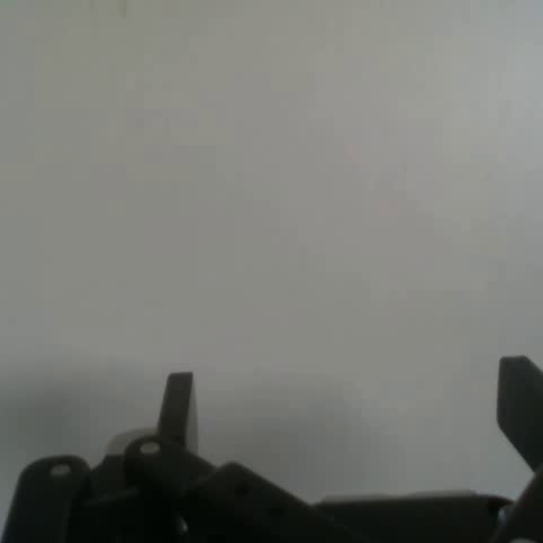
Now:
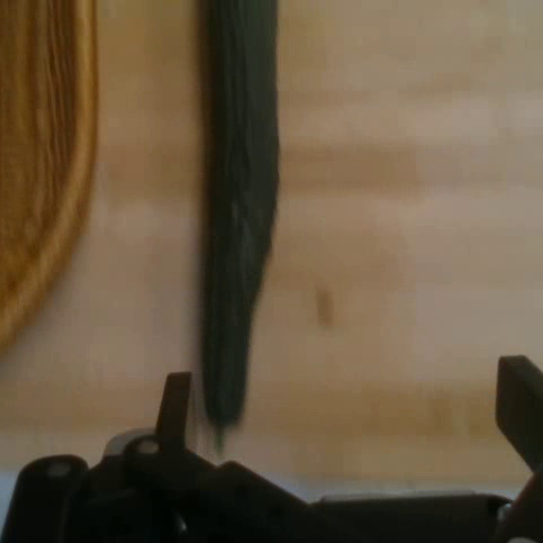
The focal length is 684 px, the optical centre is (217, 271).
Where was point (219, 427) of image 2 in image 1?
out of view
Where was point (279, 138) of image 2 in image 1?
out of view
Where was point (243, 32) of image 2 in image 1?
out of view
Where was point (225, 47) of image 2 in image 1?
out of view
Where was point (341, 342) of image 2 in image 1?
out of view
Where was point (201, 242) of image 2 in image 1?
out of view
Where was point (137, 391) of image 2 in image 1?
out of view
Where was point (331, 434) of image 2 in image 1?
out of view
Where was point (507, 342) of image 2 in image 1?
out of view
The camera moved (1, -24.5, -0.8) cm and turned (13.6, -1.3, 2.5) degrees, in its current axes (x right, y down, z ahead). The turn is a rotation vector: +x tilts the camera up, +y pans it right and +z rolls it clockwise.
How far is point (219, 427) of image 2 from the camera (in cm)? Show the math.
Match in image 1: out of view, so can't triangulate
Depth by eye ≈ 34.2 cm
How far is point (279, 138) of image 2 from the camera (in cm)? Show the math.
Match in image 1: out of view, so can't triangulate
Depth by eye ≈ 36.5 cm
